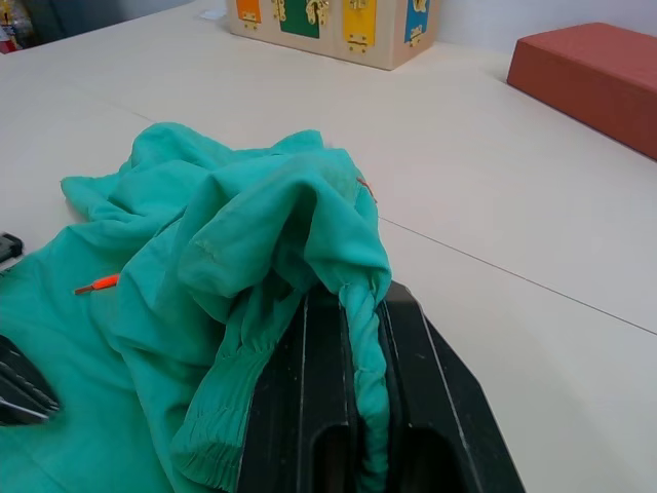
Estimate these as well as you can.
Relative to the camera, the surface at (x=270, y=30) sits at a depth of 58.7 centimeters.
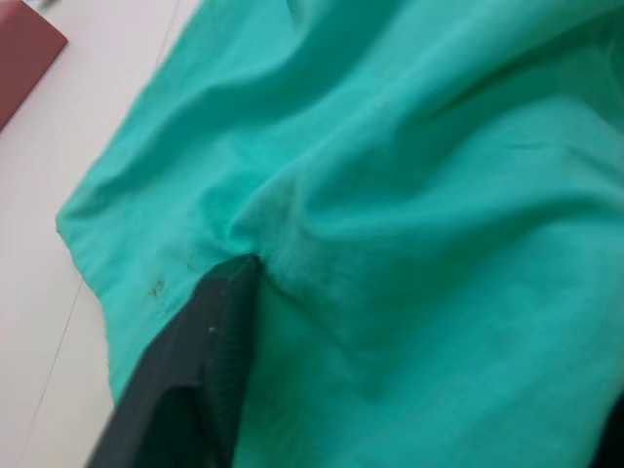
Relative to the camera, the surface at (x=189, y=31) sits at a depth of 15.7 centimeters.
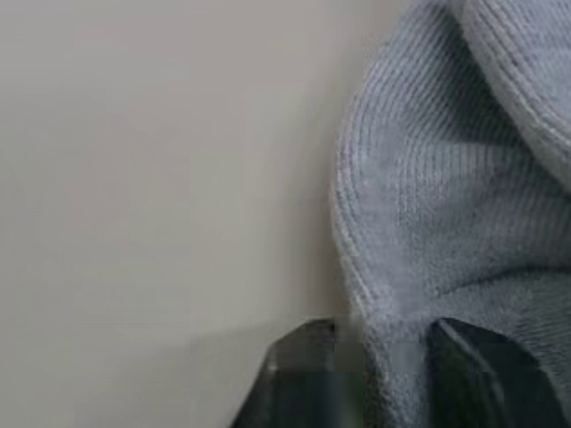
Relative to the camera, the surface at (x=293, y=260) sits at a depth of 10.2 centimeters.
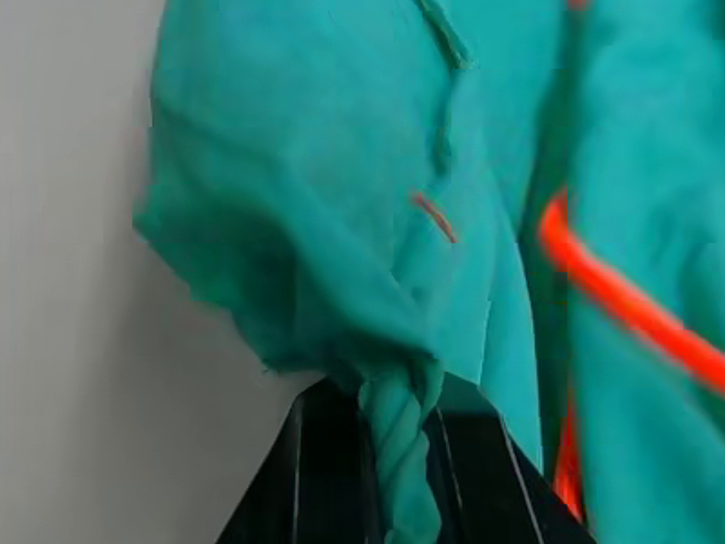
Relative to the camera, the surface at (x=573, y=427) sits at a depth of 10.7 centimeters.
